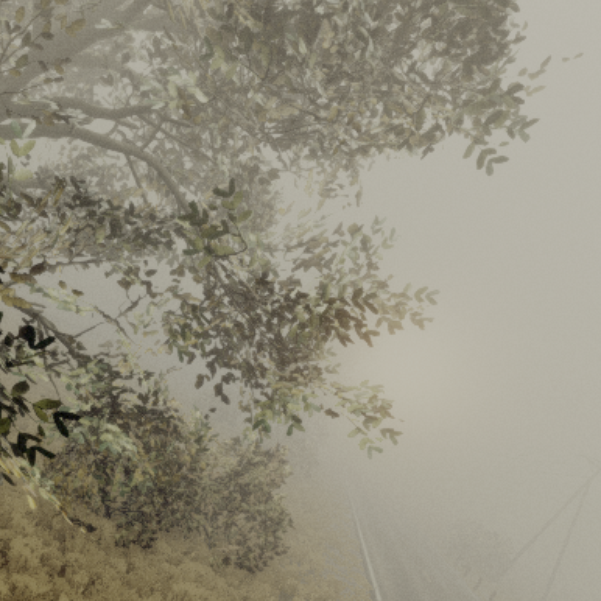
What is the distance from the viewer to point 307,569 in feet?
52.3

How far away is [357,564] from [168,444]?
1494 cm

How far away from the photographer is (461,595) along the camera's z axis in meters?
26.0

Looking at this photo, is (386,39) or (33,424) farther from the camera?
(33,424)

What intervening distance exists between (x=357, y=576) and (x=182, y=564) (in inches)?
414

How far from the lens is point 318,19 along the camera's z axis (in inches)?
239

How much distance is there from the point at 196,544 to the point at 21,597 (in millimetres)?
7212

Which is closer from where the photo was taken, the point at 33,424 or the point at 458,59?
the point at 458,59

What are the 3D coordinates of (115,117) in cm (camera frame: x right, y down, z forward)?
(-329, -313, 892)

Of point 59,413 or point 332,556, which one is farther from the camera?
point 332,556

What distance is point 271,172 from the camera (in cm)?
950

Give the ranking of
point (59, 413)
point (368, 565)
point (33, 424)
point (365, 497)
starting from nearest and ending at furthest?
point (59, 413)
point (33, 424)
point (368, 565)
point (365, 497)

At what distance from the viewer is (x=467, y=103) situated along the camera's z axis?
22.0 ft

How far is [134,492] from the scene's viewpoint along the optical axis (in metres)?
11.2

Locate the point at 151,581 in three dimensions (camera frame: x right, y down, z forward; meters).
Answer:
(-3.19, 6.06, 9.57)

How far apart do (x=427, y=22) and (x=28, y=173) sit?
970cm

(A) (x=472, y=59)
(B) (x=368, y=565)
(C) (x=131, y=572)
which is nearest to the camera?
(A) (x=472, y=59)

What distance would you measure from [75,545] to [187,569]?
2.85m

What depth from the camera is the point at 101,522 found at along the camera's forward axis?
10.4 metres
